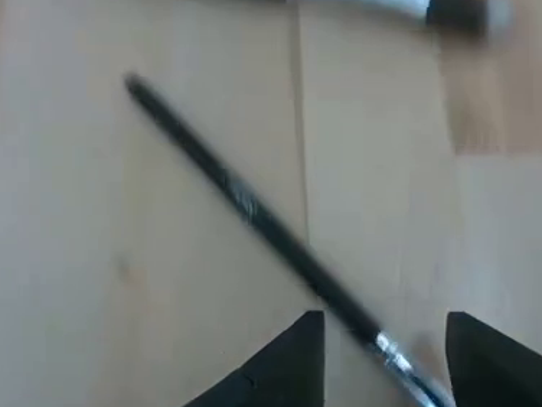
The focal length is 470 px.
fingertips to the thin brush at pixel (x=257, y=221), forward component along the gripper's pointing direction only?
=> Along the gripper's pointing direction, the thin brush at pixel (x=257, y=221) lies ahead of the fingertips by 2.5 cm.
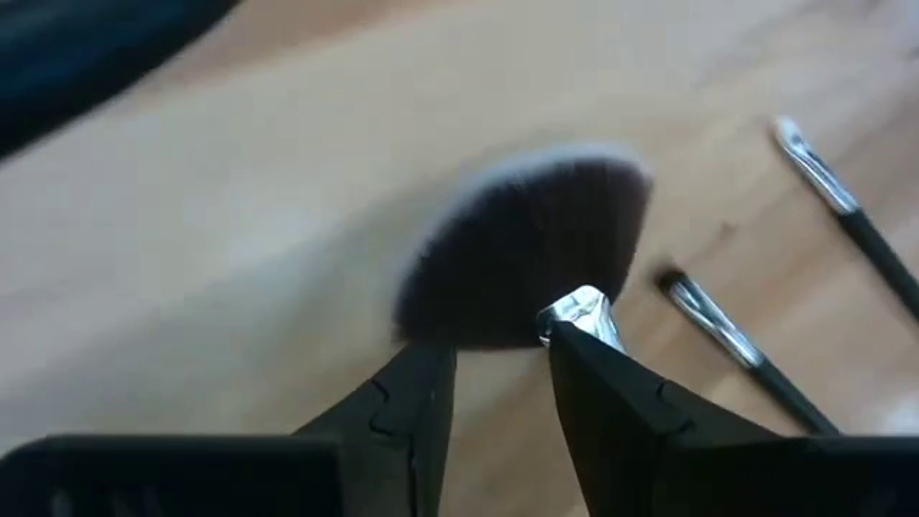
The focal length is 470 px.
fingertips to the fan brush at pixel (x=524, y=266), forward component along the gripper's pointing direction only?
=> Along the gripper's pointing direction, the fan brush at pixel (x=524, y=266) lies ahead of the fingertips by 2.4 cm.
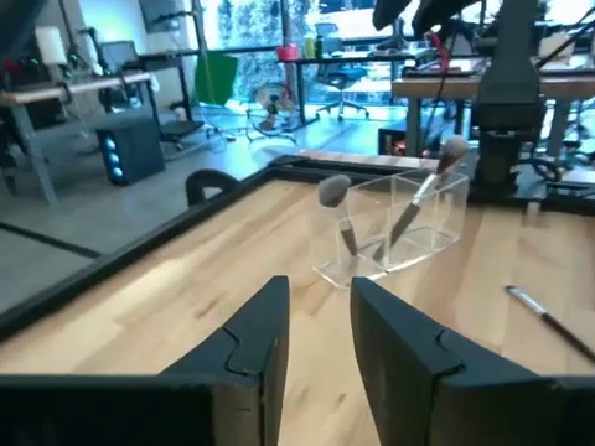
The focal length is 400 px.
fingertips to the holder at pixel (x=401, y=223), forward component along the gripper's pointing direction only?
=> Along the gripper's pointing direction, the holder at pixel (x=401, y=223) lies ahead of the fingertips by 31.8 cm.
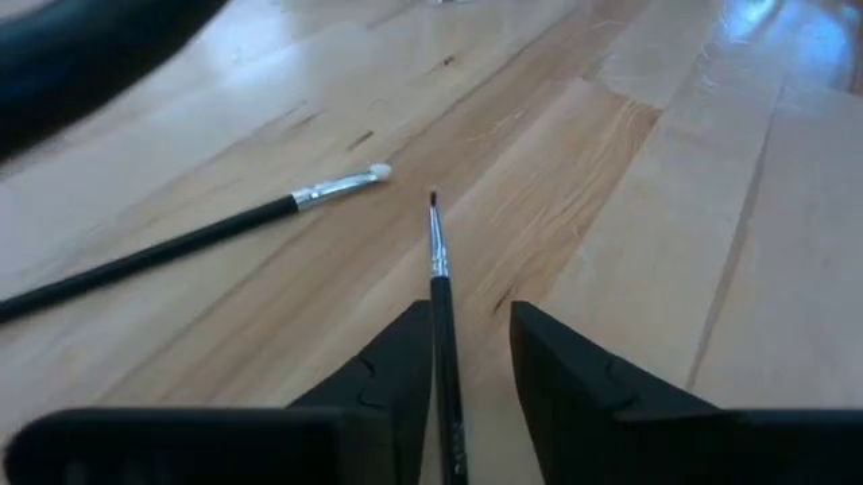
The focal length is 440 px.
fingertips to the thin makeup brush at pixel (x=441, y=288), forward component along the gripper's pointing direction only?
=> Along the gripper's pointing direction, the thin makeup brush at pixel (x=441, y=288) lies ahead of the fingertips by 2.6 cm.
